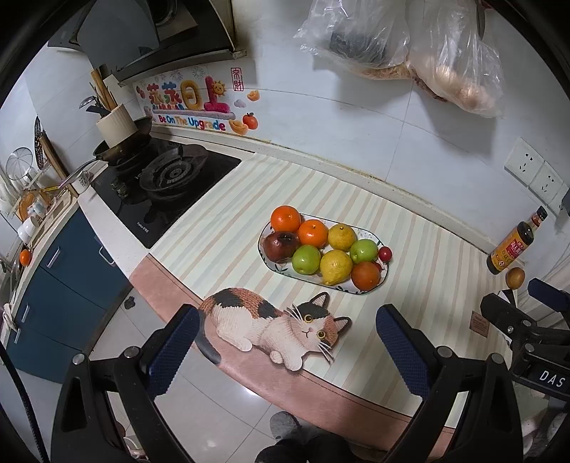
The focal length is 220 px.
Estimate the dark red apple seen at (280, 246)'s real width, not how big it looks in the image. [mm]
71 mm
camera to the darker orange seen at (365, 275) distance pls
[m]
0.367 m
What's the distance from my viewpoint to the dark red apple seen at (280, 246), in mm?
408 mm
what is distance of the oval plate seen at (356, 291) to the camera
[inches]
15.4 in
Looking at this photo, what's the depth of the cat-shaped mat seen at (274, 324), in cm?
38.7 cm
